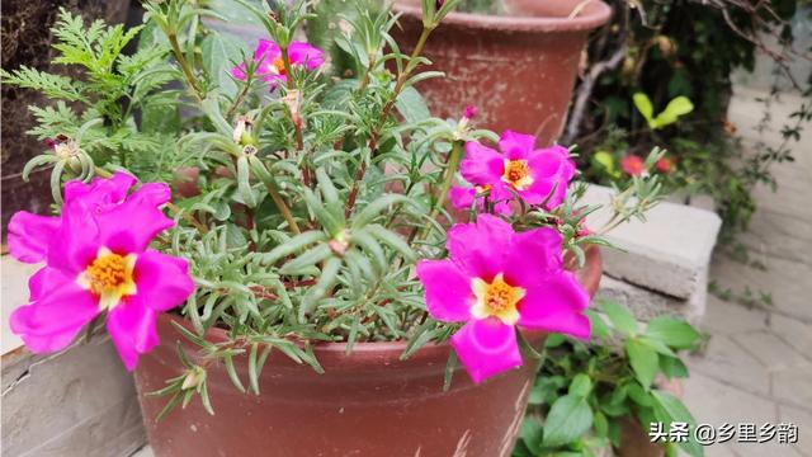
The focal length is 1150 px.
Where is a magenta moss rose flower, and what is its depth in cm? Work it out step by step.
Position in the image: (98, 267)
Edge pixels: (39, 351), (156, 183)
Span in the image = √((156 - 39)² + (351 - 183)²) = 205 px
True span ≈ 6.2 cm
Depth = focal length × true span / span in the image = 1150 × 6.2 / 205 = 34.8 cm
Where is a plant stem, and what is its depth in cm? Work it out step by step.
Position in the image: (387, 114)
Edge pixels: (344, 213), (425, 28)
Span in the image = √((425 - 344)² + (213 - 28)²) = 202 px
True span ≈ 7.4 cm
Depth = focal length × true span / span in the image = 1150 × 7.4 / 202 = 42.1 cm
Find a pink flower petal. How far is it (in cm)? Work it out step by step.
Position in the image: (53, 311)
Edge pixels: (26, 345), (78, 284)
Span in the image = √((78 - 26)² + (345 - 284)²) = 80 px
True span ≈ 2.4 cm
Depth = focal length × true span / span in the image = 1150 × 2.4 / 80 = 34.5 cm
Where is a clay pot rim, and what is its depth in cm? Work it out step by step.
Position in the image: (401, 345)
Edge pixels: (161, 319), (595, 288)
Span in the image = √((595 - 161)² + (319 - 288)²) = 435 px
True span ≈ 15.7 cm
Depth = focal length × true span / span in the image = 1150 × 15.7 / 435 = 41.5 cm
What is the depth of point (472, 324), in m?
0.365
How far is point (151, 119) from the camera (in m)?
0.498
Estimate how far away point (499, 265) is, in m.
0.372
